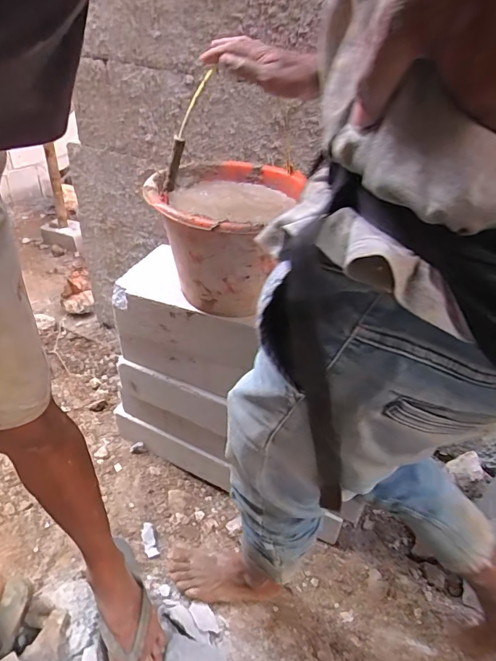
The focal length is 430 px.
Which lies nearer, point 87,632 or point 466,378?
point 466,378

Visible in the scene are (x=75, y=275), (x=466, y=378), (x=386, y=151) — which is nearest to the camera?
(x=386, y=151)

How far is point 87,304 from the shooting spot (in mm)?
1461

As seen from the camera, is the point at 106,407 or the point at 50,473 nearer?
the point at 50,473

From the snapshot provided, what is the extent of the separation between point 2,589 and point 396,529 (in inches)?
29.97

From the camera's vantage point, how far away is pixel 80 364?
1290 mm

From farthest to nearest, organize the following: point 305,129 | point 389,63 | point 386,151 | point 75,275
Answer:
point 75,275 > point 305,129 > point 386,151 > point 389,63

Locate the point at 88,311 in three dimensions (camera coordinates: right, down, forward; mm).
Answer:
(-543, -66, 1467)

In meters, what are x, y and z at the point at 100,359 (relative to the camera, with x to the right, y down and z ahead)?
(-0.451, 0.090, 1.321)

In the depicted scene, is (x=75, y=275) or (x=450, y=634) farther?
(x=75, y=275)

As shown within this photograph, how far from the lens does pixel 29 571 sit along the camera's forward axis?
0.824 meters

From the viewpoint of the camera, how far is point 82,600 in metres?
0.788

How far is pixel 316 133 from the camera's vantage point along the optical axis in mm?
792

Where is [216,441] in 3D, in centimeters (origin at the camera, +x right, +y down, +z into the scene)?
(-6.6, 23.6, 91.4)

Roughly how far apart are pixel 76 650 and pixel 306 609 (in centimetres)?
40.6

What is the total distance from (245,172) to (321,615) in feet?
2.688

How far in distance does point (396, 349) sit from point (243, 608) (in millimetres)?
725

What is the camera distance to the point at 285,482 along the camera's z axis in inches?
17.88

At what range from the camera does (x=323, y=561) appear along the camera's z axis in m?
0.864

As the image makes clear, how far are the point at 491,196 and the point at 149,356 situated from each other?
74.0cm

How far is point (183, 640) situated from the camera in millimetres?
744

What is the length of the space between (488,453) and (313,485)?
74.0cm

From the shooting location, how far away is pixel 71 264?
5.575ft
